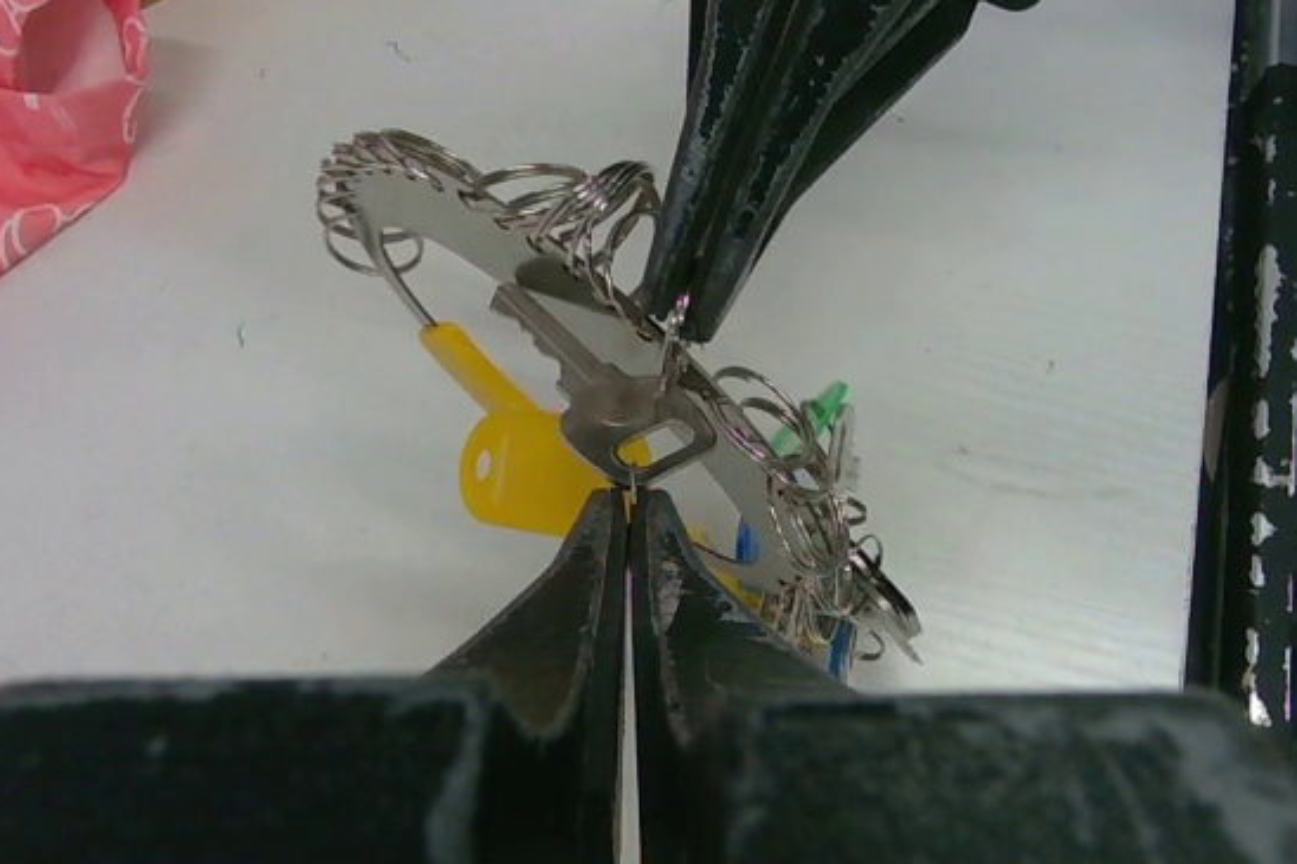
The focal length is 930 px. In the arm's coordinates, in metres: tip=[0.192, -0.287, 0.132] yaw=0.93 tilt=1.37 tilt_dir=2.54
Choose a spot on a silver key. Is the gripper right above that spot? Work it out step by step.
Silver key: pixel (616, 408)
Where the gripper would land: (700, 660)
Gap right in the image ≈ -0.001 m
Gap up in the image ≈ 0.016 m
Image right, in the arm's axes = (cos(yaw), sin(yaw)) = (cos(0.93), sin(0.93)) = (0.598, 0.802)
Image up, in the arm's axes = (-sin(yaw), cos(yaw)) = (-0.802, 0.598)
Move = gap right × image right + gap up × image up = -0.001 × (0.598, 0.802) + 0.016 × (-0.802, 0.598) = (-0.013, 0.009) m
New position = tip + move = (0.192, -0.287) + (-0.013, 0.009) = (0.179, -0.278) m
Length of the move = √((-0.013)² + 0.009²) = 0.016 m
Lined up (within 0.02 m)? 0.016 < 0.02, so yes
